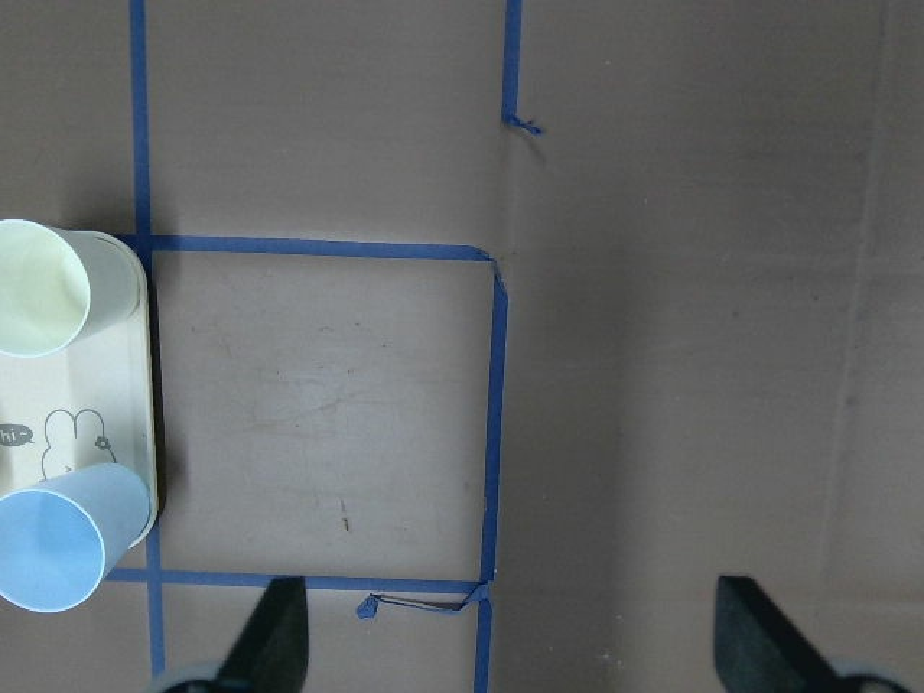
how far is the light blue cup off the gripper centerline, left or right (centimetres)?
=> left 28.6 centimetres
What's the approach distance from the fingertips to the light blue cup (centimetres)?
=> about 28.5 centimetres
